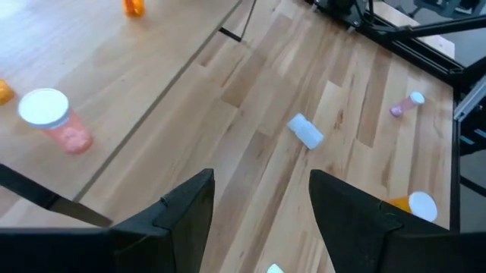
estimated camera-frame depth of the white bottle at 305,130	16.7 inches
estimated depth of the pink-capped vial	19.7 inches
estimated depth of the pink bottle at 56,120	6.1 inches
